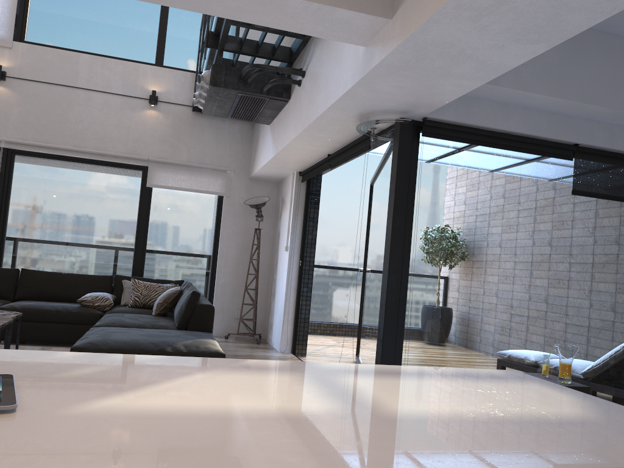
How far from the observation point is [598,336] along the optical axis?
13.5ft

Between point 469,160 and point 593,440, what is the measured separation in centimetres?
307

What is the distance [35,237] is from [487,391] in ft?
20.6

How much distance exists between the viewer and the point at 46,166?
6.45m

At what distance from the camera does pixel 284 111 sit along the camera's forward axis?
16.7ft

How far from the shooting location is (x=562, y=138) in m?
3.87

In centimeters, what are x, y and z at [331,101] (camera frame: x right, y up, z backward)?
(13, 92, -354)

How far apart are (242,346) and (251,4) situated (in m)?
4.37

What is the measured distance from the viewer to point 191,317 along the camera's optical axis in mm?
4631

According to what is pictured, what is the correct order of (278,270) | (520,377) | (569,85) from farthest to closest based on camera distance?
1. (278,270)
2. (569,85)
3. (520,377)

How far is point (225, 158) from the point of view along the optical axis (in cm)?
693

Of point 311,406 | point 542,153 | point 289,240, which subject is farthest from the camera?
point 289,240

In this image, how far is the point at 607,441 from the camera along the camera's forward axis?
39.5 inches

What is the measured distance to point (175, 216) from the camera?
22.4 ft

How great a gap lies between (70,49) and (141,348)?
15.0 ft

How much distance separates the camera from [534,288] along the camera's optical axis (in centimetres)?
398

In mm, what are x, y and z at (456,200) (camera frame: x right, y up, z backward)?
(1020, 298, -3824)

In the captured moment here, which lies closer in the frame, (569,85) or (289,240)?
(569,85)

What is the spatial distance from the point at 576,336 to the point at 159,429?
12.9 ft

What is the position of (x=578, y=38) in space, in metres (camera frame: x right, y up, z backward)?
(1.78, 1.36, -3.62)

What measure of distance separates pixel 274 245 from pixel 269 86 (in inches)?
106

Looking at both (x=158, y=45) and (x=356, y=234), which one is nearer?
(x=158, y=45)

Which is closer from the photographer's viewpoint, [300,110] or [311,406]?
[311,406]
